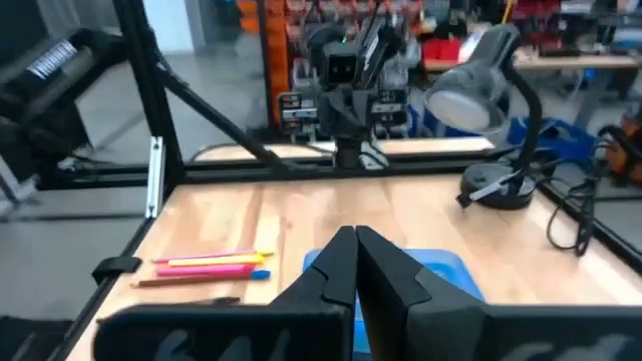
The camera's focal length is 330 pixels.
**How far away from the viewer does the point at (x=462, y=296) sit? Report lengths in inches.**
The point at (x=462, y=296) sits about 2.4 in away.

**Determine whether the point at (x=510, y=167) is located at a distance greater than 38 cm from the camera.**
Yes.

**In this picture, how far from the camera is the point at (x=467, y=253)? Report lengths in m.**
Approximately 0.469 m.

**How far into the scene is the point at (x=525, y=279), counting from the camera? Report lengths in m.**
0.425 m, roughly.

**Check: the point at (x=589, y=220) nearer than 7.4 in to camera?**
No.

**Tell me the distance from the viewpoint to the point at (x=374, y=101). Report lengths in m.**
I'd estimate 0.468 m.

